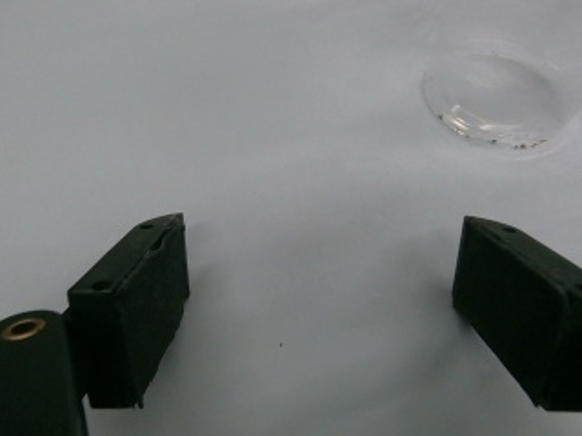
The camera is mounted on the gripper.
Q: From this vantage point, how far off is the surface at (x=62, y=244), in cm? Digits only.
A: 11.0
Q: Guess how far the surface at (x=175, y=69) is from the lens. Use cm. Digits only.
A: 14.6
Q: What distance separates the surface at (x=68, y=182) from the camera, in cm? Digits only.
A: 12.1
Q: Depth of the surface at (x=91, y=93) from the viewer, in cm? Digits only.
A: 14.0
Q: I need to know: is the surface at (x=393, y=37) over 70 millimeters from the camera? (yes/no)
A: Yes.
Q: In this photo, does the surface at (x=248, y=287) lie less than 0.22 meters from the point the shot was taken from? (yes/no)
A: Yes.
